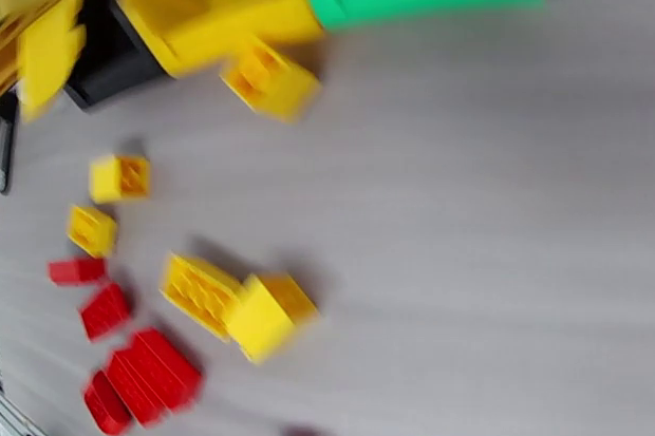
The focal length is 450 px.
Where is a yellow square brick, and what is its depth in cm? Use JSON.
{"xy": [273, 306], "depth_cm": 24.1}
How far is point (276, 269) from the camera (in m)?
0.280
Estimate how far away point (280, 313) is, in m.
0.239
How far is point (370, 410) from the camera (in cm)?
24.7
